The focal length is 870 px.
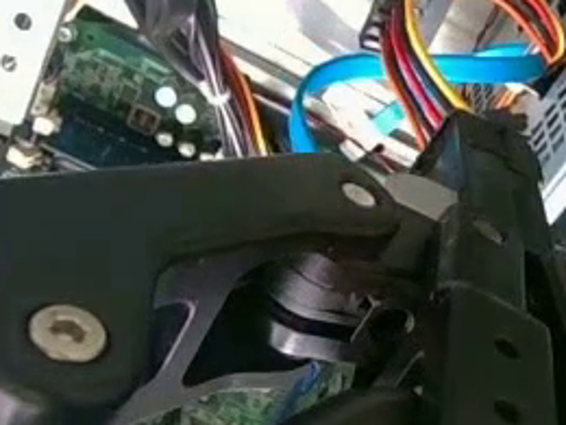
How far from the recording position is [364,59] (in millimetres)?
218

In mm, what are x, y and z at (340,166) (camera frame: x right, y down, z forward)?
(8, -6, 117)

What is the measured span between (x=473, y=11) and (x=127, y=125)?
0.143m

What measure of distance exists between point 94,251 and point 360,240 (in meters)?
0.038

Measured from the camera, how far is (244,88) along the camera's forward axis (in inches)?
11.20

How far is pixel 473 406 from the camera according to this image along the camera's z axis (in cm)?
7.8

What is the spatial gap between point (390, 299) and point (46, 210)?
4.4 centimetres

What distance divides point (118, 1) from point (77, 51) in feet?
0.083

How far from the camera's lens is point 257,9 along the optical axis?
342 mm

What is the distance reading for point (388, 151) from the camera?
291 mm

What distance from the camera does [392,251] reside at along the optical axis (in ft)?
0.376

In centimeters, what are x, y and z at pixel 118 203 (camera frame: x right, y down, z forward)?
(-1.7, -0.1, 9.2)

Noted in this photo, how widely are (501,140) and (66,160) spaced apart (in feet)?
0.723

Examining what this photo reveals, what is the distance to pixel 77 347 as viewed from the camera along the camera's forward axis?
74mm

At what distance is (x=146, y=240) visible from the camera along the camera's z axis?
0.090 meters

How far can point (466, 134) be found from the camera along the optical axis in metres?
0.151

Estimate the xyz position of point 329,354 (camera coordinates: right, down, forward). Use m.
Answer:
(0.006, 0.018, 0.110)
